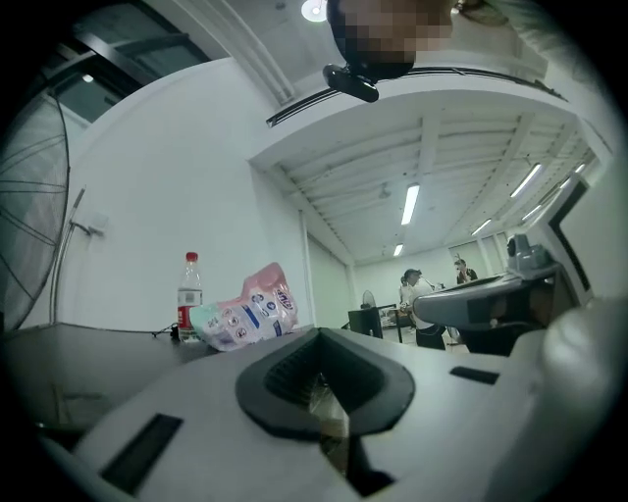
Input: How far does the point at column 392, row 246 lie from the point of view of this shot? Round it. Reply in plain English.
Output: The point at column 392, row 246 is at a depth of 488 cm.
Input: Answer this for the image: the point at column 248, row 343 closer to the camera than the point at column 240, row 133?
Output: yes
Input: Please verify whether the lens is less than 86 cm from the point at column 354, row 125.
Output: no
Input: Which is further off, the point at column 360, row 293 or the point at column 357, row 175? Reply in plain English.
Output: Of the point at column 360, row 293 and the point at column 357, row 175, the more remote from the camera is the point at column 360, row 293.
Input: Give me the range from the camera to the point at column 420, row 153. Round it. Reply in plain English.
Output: The z-distance from the camera to the point at column 420, row 153 is 159 cm.
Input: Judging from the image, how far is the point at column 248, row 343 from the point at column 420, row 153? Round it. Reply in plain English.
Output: The estimated distance from the point at column 420, row 153 to the point at column 248, row 343 is 262 cm.
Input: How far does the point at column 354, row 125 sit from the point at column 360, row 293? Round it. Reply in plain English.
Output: The distance separating the point at column 360, row 293 and the point at column 354, row 125 is roughly 501 cm.
